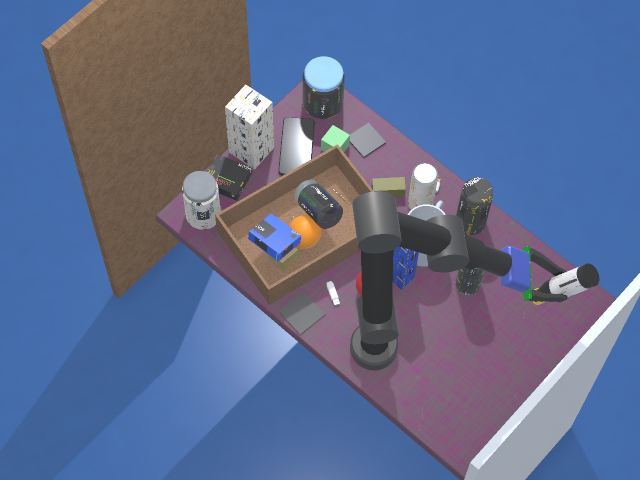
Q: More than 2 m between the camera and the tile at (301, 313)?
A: yes
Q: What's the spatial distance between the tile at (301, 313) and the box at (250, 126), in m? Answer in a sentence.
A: As the crow flies, the tile at (301, 313) to the box at (250, 126) is 0.39 m.
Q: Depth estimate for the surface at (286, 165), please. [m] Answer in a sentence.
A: Seen from the camera, the surface at (286, 165) lies at a depth of 3.03 m.
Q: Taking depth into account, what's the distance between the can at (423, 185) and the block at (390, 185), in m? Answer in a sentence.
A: The can at (423, 185) and the block at (390, 185) are 0.13 m apart.
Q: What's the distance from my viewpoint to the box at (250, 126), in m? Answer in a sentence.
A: Measured from the camera, the box at (250, 126) is 2.87 m away.
